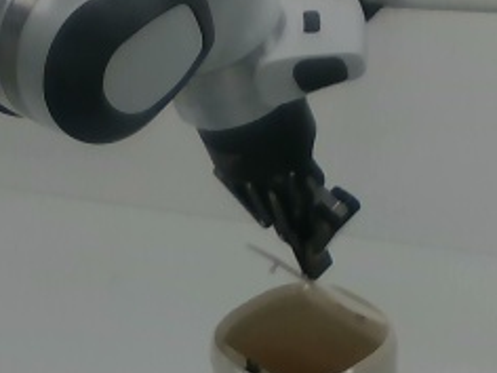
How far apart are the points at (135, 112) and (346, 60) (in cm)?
14.5
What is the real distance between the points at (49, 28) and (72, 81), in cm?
3.0
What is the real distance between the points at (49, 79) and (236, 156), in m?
0.178
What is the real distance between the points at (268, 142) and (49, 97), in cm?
17.8
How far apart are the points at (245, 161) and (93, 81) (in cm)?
16.9
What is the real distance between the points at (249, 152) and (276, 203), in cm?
5.9
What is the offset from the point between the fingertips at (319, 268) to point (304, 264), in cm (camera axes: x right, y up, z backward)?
-1.3, 0.3, 1.6
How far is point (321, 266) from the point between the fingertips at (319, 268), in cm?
2.1
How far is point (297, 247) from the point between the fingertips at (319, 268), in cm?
4.1
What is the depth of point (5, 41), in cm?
70.8
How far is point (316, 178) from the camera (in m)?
0.853
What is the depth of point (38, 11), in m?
0.693
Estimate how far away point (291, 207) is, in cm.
87.7
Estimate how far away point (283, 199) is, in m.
0.868
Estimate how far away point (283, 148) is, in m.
0.824
